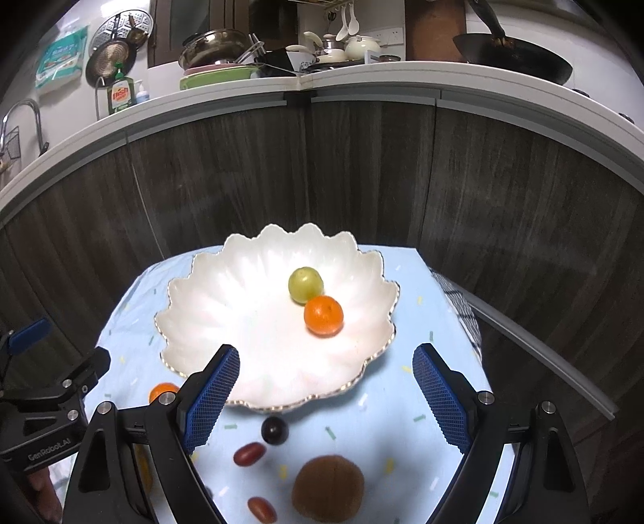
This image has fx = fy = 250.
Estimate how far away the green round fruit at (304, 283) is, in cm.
32.9
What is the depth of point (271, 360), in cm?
27.2
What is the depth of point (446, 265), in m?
0.433
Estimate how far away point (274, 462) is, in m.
0.184
